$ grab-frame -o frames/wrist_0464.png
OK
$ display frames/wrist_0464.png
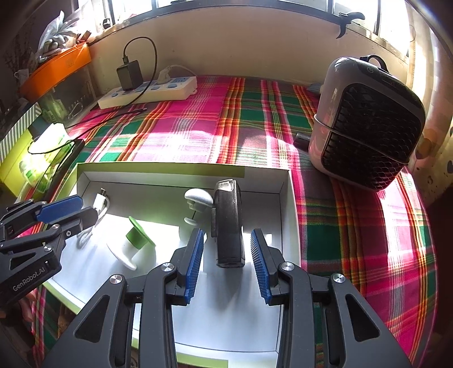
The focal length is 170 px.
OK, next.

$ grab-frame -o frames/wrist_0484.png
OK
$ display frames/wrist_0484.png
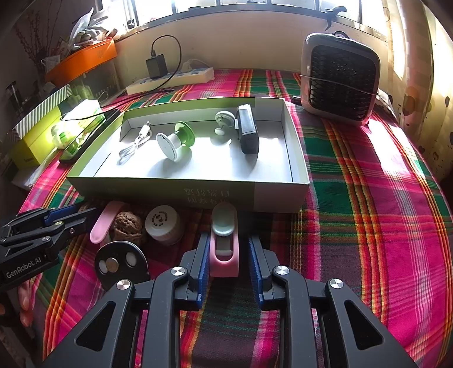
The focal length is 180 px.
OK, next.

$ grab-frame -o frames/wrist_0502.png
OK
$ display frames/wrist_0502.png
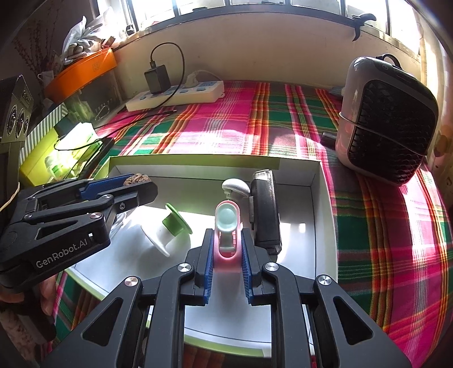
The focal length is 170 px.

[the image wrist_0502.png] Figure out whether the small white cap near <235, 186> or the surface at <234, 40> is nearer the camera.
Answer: The small white cap near <235, 186>
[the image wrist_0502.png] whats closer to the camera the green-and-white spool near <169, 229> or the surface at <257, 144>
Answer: The green-and-white spool near <169, 229>
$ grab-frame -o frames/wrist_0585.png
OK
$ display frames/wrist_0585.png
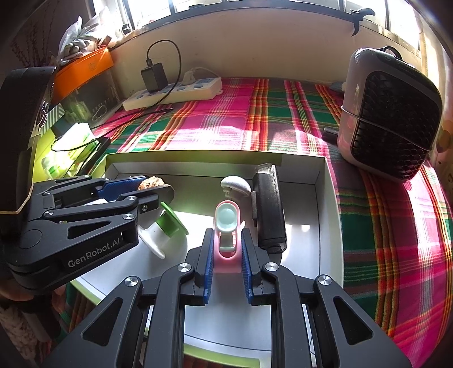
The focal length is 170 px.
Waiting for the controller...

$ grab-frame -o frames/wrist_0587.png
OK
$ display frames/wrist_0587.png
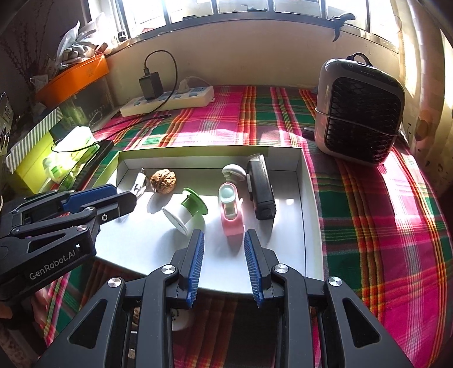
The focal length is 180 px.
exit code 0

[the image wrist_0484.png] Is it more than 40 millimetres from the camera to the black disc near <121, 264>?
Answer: Yes
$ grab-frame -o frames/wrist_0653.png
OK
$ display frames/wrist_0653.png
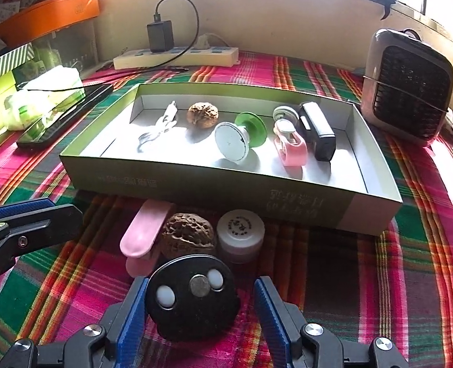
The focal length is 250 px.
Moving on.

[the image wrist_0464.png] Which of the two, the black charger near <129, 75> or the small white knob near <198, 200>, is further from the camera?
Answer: The black charger
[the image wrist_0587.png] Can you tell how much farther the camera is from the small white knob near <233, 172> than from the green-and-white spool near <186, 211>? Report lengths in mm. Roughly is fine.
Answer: ~29 millimetres
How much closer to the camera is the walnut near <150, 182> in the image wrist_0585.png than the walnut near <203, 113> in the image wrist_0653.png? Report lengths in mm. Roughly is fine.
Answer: 77 millimetres
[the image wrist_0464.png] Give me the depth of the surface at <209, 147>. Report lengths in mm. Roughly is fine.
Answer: ~209 millimetres
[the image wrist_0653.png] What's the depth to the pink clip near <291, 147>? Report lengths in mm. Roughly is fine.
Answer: ~191 millimetres
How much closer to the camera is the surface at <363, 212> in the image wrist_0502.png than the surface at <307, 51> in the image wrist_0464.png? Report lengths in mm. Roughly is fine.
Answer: 138 millimetres
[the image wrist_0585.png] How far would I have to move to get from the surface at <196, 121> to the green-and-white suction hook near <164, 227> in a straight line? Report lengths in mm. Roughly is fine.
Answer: ~189 millimetres
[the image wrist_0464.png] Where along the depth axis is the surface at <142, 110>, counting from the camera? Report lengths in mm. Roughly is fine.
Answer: ~284 millimetres
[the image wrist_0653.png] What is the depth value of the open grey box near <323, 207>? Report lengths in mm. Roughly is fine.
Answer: ~145 millimetres
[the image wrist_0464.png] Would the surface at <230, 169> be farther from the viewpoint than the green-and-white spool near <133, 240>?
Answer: Yes
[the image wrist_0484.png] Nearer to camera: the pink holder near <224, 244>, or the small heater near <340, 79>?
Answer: The pink holder
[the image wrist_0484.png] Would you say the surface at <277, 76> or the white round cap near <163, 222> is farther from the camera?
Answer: The surface at <277, 76>
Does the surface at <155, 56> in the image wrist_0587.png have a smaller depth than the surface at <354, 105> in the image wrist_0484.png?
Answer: No
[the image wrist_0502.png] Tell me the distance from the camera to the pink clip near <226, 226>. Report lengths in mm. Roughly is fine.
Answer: ~112 millimetres
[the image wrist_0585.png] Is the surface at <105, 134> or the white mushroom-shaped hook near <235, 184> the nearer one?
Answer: The white mushroom-shaped hook near <235, 184>
